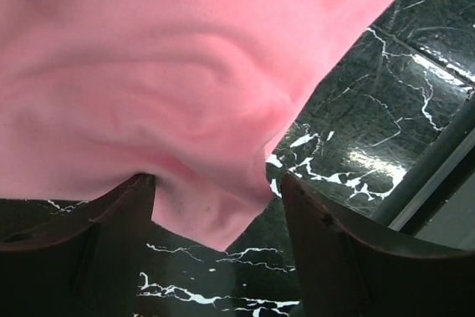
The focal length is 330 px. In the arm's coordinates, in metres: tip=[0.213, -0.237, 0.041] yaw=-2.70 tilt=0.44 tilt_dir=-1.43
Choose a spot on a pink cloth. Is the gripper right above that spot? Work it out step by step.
Pink cloth: pixel (165, 57)
Where the gripper would land: (217, 178)
Offset right in the image ≈ -0.021 m
Offset up in the image ≈ 0.054 m
Image right, in the arm's axes = (cos(yaw), sin(yaw)) = (cos(-2.70), sin(-2.70)) = (-0.904, -0.427)
Image up, in the arm's axes = (-sin(yaw), cos(yaw)) = (0.427, -0.904)
Move = offset right · image right + offset up · image up = -0.021 · (-0.904, -0.427) + 0.054 · (0.427, -0.904) = (0.042, -0.040) m
New position = tip + move = (0.213, -0.237) + (0.042, -0.040) = (0.255, -0.277) m
Distance to move = √(0.042² + (-0.040)²) = 0.058 m
Lined up (within 0.02 m)? 0.058 ≥ 0.02, so no
